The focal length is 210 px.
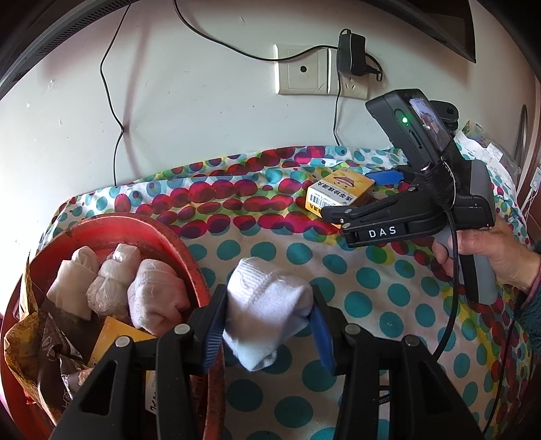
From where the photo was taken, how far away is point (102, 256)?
197mm

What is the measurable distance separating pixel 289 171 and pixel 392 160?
0.769 feet

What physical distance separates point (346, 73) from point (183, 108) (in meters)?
0.250

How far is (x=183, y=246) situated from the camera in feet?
0.510

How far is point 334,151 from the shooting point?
1.114 feet

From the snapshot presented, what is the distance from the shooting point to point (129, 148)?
0.843 feet

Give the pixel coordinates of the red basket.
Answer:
(149, 233)

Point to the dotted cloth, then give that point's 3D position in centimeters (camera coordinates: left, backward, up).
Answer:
[372,304], at (-9.0, -15.3, -6.0)

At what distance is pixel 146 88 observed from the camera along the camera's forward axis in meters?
0.206

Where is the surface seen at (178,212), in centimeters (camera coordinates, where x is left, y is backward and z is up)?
(11.6, -25.4, 2.8)

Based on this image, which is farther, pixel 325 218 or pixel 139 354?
pixel 325 218

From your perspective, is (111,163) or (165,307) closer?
(165,307)

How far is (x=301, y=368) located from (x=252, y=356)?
0.179 feet

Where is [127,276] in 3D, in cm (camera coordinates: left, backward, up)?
(12.1, -14.7, -3.7)

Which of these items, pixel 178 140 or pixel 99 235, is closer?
pixel 99 235

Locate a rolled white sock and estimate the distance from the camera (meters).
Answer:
[267,307], 0.095 meters

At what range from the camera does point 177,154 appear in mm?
292

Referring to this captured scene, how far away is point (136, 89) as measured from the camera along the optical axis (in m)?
0.201

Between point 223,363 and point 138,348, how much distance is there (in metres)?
0.050

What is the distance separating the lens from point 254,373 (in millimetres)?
120
